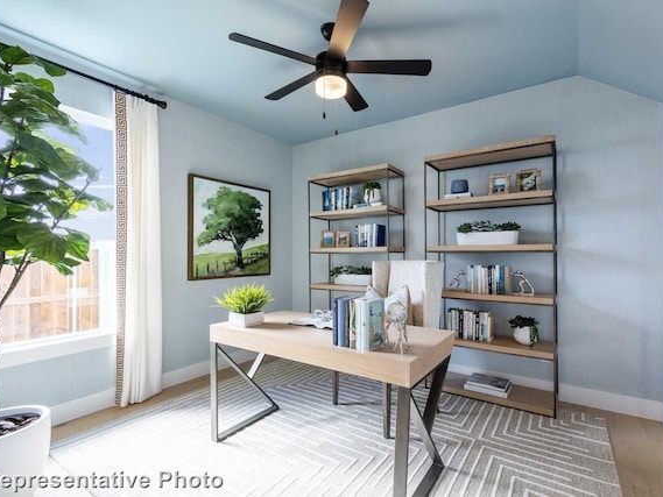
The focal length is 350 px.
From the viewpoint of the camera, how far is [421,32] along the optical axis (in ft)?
7.03

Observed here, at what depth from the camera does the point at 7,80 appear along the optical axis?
4.88 feet

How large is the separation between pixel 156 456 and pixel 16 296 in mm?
1476

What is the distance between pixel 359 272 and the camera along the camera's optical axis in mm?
3555

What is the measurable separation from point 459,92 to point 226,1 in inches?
77.7

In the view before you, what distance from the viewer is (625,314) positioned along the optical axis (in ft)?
8.20

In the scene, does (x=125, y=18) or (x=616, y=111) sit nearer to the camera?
(x=125, y=18)

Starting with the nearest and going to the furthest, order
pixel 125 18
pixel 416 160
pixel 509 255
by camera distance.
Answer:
1. pixel 125 18
2. pixel 509 255
3. pixel 416 160

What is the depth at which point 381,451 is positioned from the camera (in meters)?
2.04

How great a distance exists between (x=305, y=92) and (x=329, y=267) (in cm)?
190

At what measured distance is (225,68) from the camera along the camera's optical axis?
103 inches

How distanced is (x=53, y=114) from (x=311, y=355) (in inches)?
62.8

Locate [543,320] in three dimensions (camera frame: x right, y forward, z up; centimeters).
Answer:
(175, 281, -59)

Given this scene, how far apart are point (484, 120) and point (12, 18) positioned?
340 centimetres

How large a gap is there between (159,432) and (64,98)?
2409mm

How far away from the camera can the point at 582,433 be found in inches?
86.9

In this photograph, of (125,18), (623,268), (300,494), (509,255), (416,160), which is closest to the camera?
(300,494)

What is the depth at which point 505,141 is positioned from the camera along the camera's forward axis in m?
3.00

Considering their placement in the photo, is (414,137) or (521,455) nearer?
(521,455)

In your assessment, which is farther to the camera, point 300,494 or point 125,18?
point 125,18

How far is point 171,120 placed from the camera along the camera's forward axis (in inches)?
123

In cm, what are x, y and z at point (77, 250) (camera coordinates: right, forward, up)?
(-122, 169, -1)

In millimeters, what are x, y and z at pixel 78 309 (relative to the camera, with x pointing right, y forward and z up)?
(-1926, 2693, -462)
